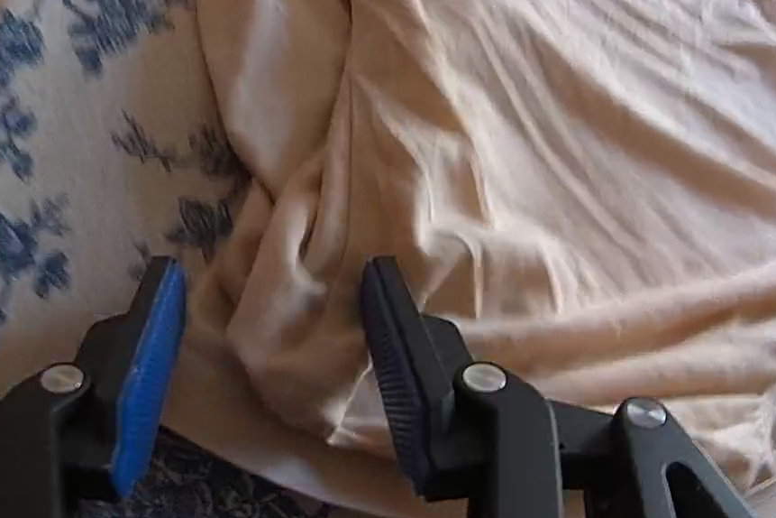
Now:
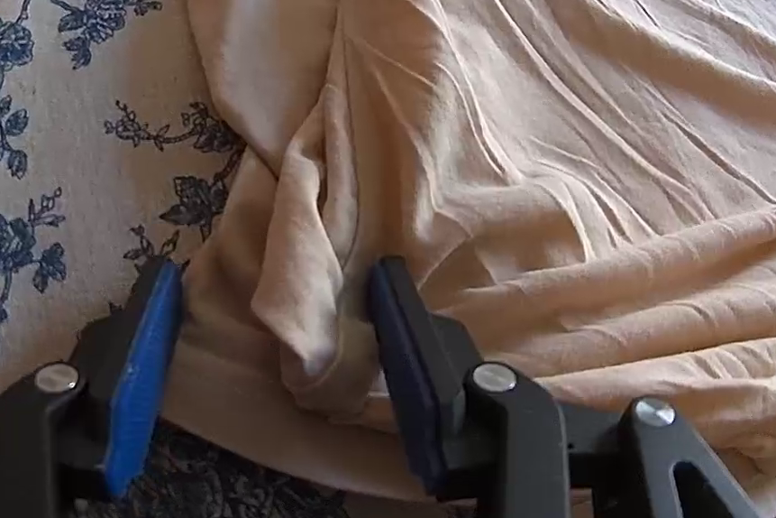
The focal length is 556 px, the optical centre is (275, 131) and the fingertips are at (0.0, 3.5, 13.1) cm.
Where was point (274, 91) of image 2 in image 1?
[281, 126]
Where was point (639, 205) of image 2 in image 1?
[606, 266]
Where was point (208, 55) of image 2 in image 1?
[220, 82]
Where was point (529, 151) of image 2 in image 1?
[511, 206]
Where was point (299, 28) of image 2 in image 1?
[309, 67]
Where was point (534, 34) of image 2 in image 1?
[524, 96]
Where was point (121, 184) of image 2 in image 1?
[127, 200]
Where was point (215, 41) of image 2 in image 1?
[229, 69]
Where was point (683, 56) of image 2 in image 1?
[657, 130]
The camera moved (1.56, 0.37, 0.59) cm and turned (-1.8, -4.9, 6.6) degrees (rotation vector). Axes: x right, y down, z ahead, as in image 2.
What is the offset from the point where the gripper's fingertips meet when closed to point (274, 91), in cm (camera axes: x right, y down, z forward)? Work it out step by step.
Same point in image 1: (281, 126)
Lens distortion: small
Corrected for the turn = (281, 126) rotated by (1.8, 4.9, -6.6) degrees = (327, 105)
Shift in x = 327 - 274 = 53 px
Pixels from centre = 327 - 275 = 52 px
Depth = (focal length * move right - pixels from centre * move ahead) / shift = (556 * 1.56 - 52 * 0.59) / 53 = (867.36 - 30.68) / 53 = 836.68 / 53 = 15.8 cm
Right of the camera = (x - centre x) * depth / focal length = (274 - 275) * 15.8 / 556 = 0.0 cm
Down from the camera = (y - centre y) * depth / focal length = (91 - 131) * 15.8 / 556 = -1.1 cm
Offset = (right, down, depth) - fingertips = (0.0, -1.1, 15.8) - (0.0, 3.5, 13.1) = (0.0, -4.6, 2.7) cm
If I closed now, would that point be between the fingertips? no
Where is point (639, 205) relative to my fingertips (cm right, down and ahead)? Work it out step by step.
Same point in image 1: (606, 266)
Lens distortion: large, but it has little effect on this depth
Corrected for the turn = (606, 266) rotated by (1.8, 4.9, -6.6) degrees = (685, 211)
Shift in x = 685 - 639 = 46 px
Pixels from centre = 685 - 275 = 410 px
Depth = (focal length * move right - pixels from centre * move ahead) / shift = (556 * 1.56 - 410 * 0.59) / 46 = (867.36 - 241.9) / 46 = 625.46 / 46 = 13.6 cm
Right of the camera: about 10.7 cm
Down from the camera: about 2.2 cm
Offset = (right, down, depth) - fingertips = (10.7, 2.2, 13.6) - (0.0, 3.5, 13.1) = (10.7, -1.3, 0.5) cm
If I closed now, would that point be between the fingertips? no
